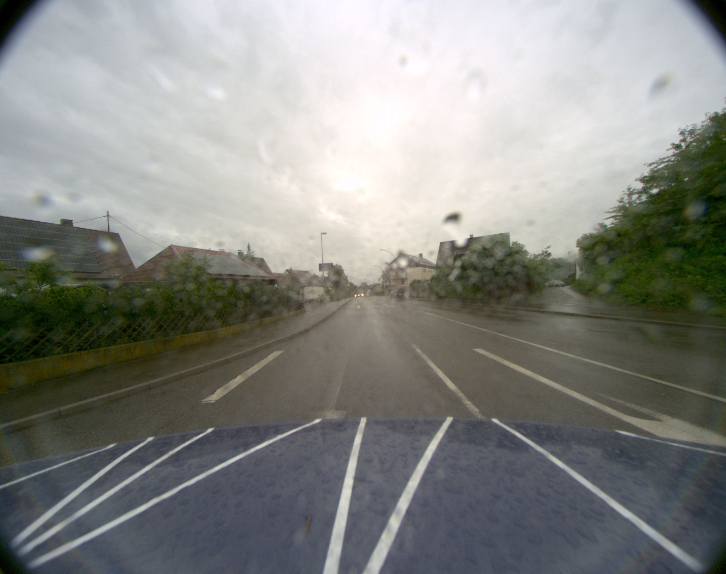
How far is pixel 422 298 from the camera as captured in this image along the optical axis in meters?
33.4

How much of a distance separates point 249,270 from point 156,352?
14.0 m

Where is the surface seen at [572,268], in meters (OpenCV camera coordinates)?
(34.91, -3.52, 42.87)

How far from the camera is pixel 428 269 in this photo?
7173 cm

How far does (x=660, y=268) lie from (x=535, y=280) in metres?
10.8

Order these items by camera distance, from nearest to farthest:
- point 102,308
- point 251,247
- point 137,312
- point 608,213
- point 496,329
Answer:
point 102,308 < point 137,312 < point 496,329 < point 608,213 < point 251,247

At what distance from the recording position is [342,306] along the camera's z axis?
24137mm

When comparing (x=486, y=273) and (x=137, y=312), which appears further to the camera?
(x=486, y=273)

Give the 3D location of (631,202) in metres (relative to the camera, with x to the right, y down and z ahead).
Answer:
(17.66, -5.78, 16.88)

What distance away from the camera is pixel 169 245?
17.6 meters

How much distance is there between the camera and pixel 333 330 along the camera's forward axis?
10.5 m

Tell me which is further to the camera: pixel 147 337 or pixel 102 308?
pixel 147 337

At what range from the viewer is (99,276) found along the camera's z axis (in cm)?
2141

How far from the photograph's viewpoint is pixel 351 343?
25.8 ft

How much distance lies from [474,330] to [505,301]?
13.0 meters

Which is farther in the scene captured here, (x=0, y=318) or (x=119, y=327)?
(x=119, y=327)

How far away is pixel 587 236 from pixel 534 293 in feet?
33.3

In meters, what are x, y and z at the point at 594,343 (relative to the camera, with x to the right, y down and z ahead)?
(6.30, 1.46, 6.99)

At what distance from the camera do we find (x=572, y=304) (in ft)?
51.8

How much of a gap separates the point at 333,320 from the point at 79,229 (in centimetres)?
2692

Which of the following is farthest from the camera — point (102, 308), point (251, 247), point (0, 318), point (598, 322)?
point (251, 247)

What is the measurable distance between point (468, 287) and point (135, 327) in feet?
75.3

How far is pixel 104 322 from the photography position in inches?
228
